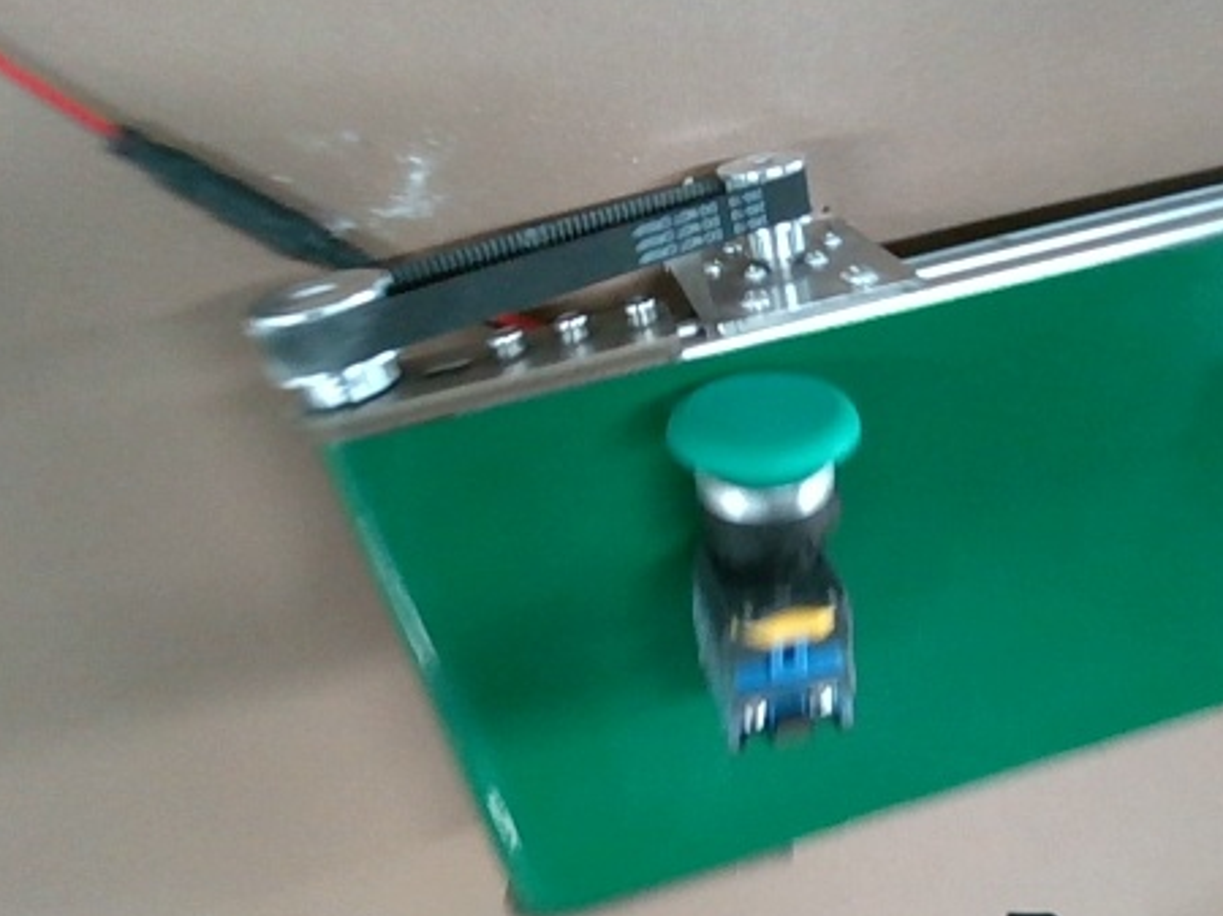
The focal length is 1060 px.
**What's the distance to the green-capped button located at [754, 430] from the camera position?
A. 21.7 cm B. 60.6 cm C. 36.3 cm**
A

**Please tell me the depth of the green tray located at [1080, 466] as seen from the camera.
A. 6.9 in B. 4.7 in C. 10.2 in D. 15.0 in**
C

